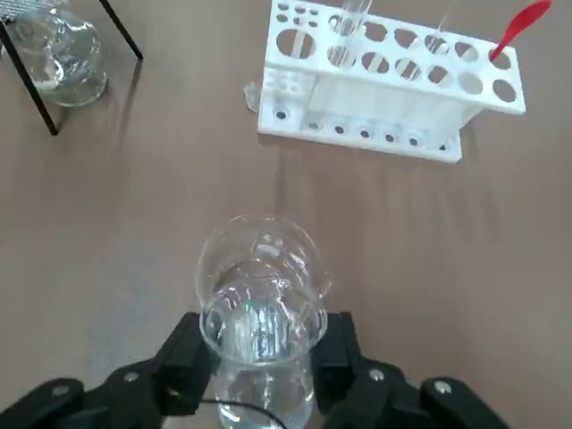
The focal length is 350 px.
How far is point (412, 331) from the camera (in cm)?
30.9
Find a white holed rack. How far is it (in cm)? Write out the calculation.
Pixel: (412, 82)
Edge pixels: (264, 64), (525, 105)
Size in the image = sqrt((525 - 264)**2 + (105 - 64)**2) = 264 px
True size ~ 22.1 cm
Depth = focal length * true size / size in the image = 350 * 22.1 / 264 = 29.3 cm
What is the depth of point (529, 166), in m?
0.393
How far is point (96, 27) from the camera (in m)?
0.359
